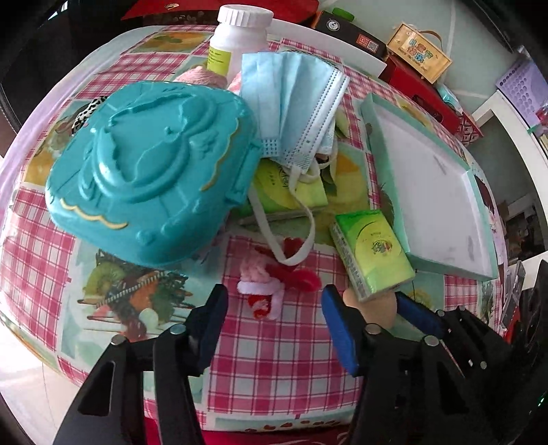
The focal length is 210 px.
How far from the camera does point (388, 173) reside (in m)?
0.166

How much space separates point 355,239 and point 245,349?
0.333 feet

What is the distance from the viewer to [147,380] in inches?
3.57

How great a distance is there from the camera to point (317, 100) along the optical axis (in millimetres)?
117

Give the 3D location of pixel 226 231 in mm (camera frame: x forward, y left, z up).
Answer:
(142, 32, 3)

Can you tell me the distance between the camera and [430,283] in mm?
174

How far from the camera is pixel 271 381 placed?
111mm

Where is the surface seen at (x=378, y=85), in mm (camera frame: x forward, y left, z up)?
(298, -207, 296)

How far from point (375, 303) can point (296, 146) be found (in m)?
0.120

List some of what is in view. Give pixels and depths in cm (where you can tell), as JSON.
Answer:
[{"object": "blue face mask", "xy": [294, 102], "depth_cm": 11.6}, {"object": "leopard-print scrunchie", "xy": [85, 111]}, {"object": "teal plastic case", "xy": [151, 174], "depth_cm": 5.1}, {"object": "white bottle", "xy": [239, 44]}]

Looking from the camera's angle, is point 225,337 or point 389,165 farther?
point 389,165

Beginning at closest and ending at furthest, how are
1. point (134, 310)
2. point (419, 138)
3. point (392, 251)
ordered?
point (134, 310), point (392, 251), point (419, 138)

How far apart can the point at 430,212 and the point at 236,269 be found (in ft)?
0.765

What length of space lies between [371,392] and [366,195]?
172 millimetres

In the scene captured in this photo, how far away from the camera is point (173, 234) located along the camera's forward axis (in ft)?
0.169

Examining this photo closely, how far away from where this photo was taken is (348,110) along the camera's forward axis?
0.229 meters

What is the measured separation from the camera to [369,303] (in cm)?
13.1

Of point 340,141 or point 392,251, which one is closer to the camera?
point 392,251
